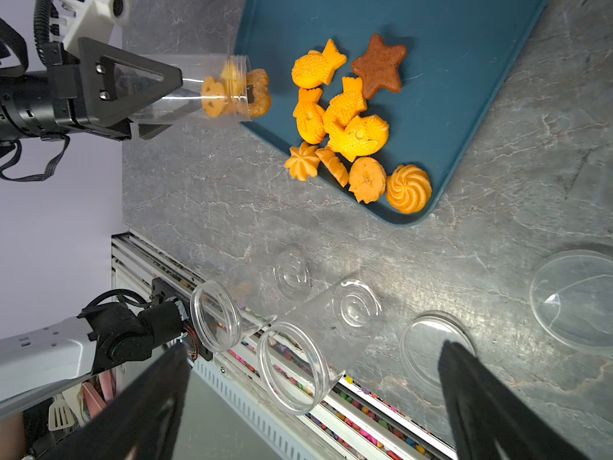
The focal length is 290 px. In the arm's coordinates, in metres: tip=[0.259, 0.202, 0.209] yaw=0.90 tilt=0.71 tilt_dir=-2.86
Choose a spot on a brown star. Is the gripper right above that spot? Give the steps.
Brown star: at (379, 63)
Spot straight below the gripper: (444, 244)
Gap right in the image ≈ -0.055 m
Gap up in the image ≈ 0.150 m
Image right, in the arm's axes = (cos(yaw), sin(yaw)) = (cos(0.90), sin(0.90)) = (0.622, 0.783)
Image up, in the arm's axes = (-sin(yaw), cos(yaw)) = (-0.783, 0.622)
Move = gap right × image right + gap up × image up = -0.055 × (0.622, 0.783) + 0.150 × (-0.783, 0.622) = (-0.152, 0.050) m
Goal = tip + move = (0.259, 0.202) + (-0.152, 0.050) = (0.107, 0.252) m
Distance to move = √((-0.152)² + 0.050²) = 0.160 m
Lined up (within 0.02 m)? 0.160 ≥ 0.02, so no
